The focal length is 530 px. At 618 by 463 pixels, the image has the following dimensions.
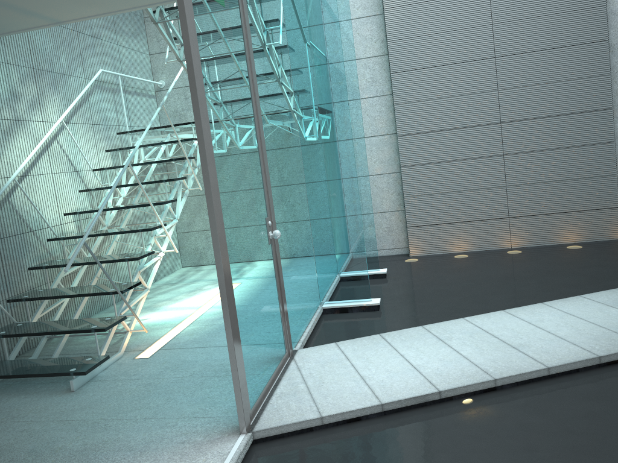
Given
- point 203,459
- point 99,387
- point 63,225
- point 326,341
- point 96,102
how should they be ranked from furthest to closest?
point 96,102
point 63,225
point 326,341
point 99,387
point 203,459

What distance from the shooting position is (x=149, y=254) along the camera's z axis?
3.64 meters

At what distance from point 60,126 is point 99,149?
550 millimetres

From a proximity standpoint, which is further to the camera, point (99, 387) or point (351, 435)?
point (99, 387)

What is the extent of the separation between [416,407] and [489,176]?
338 centimetres

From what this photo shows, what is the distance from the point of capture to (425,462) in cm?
196

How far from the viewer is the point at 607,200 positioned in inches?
200

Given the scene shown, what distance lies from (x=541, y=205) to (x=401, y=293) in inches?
77.1

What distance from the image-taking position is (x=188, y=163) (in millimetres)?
4631

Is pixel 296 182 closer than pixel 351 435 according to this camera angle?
No

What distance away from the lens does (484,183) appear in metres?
5.26

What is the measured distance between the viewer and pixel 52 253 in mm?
4075

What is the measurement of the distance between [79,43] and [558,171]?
4.55 m

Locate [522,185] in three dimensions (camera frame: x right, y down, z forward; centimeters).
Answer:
(208, -26, 521)

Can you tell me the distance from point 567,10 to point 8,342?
5.34 m

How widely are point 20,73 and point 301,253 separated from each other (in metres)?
2.47

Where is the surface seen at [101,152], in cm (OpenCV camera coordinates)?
(-188, -55, 484)

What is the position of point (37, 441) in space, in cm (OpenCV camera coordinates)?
(-121, 102, 238)

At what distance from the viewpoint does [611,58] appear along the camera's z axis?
508 cm

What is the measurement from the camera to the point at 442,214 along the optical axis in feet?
17.7

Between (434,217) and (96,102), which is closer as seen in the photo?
(96,102)

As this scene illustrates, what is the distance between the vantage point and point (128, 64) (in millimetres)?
5466

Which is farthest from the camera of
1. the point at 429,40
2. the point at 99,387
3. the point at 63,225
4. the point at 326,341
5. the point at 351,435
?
the point at 429,40
